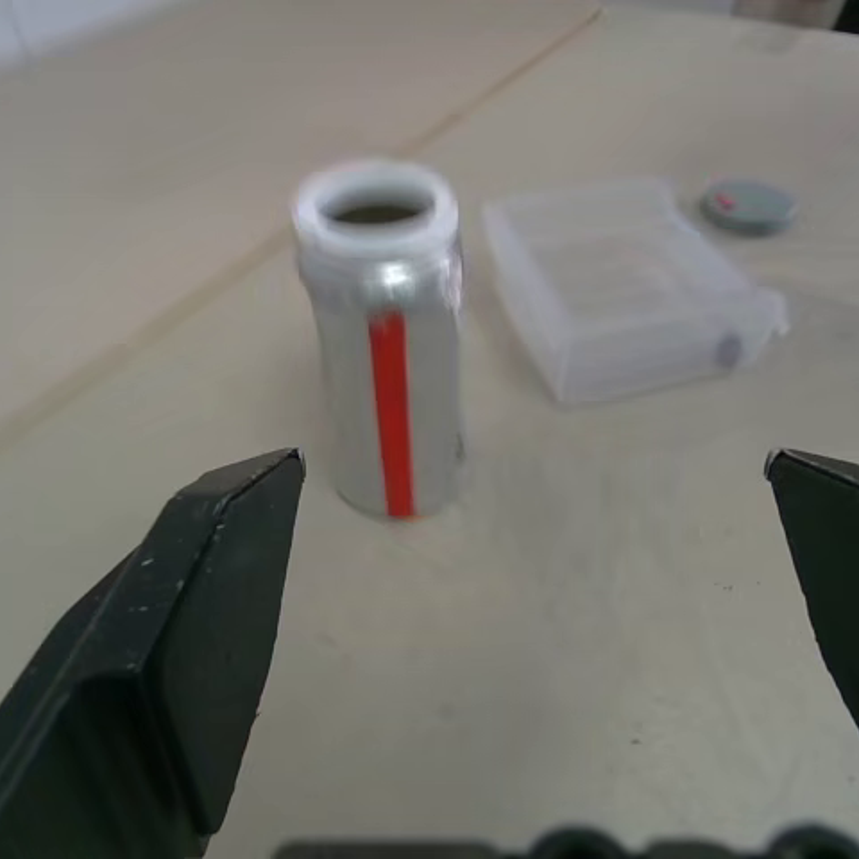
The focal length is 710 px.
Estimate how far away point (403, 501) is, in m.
0.23
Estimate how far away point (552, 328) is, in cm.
27.7
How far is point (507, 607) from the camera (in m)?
0.21
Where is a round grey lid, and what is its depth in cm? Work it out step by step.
Position in the image: (747, 206)
Edges: (704, 198), (795, 216)
Apparent span = √((795 − 704)² + (216 − 198)²) = 93 px
Actual span ≈ 5.0 cm
Distance from the camera = focal length × actual span / apparent span = 710 × 5.0 / 93 = 38.2 cm
